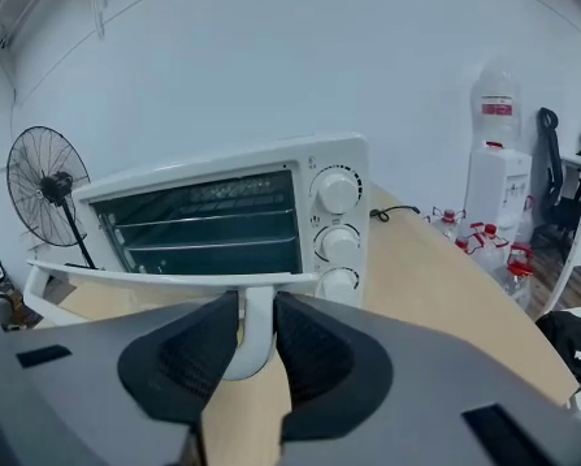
more distant of the spot at (226, 13) / the open oven at (229, 214): spot at (226, 13)
relative depth the spot at (92, 150) wrt the spot at (83, 195) (inches): 27.0
the spot at (248, 229) distance from viewpoint (inches): 10.5
the spot at (129, 151) vs the spot at (309, 259) nearer: spot at (309, 259)
range to the spot at (177, 257) (inches): 11.4
point-to-point distance the open oven at (229, 214)–the spot at (309, 259) (inches): 4.8
